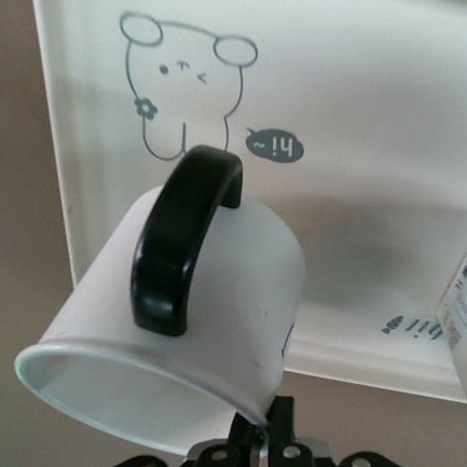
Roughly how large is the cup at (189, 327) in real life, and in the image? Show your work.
True span ≈ 11.5 cm
Edges: (109, 433), (275, 215)
Apparent span = sqrt((275 - 109)^2 + (433 - 215)^2) = 274 px
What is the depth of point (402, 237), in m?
0.222
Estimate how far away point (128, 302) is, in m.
0.126
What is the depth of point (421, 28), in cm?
16.8
